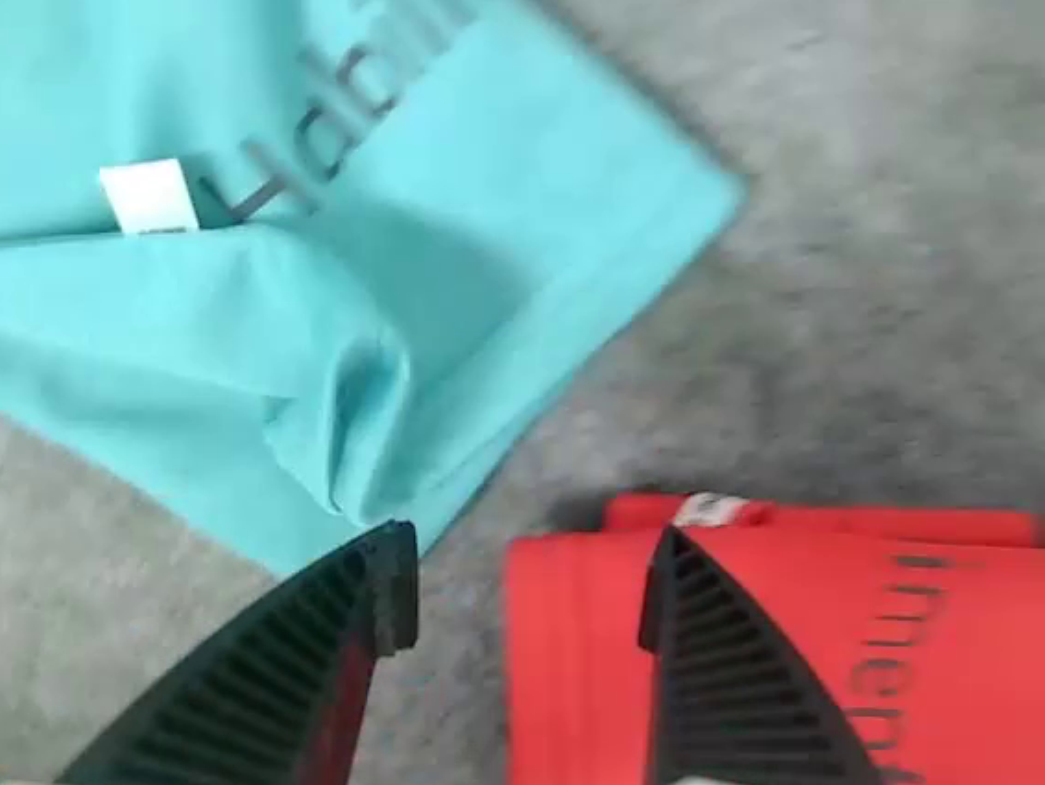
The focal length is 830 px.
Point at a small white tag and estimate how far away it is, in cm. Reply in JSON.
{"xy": [148, 196], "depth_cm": 16.4}
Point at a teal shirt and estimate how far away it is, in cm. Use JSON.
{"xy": [440, 198], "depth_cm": 17.4}
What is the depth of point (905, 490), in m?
0.208
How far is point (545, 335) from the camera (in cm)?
18.3
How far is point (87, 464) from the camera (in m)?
0.193
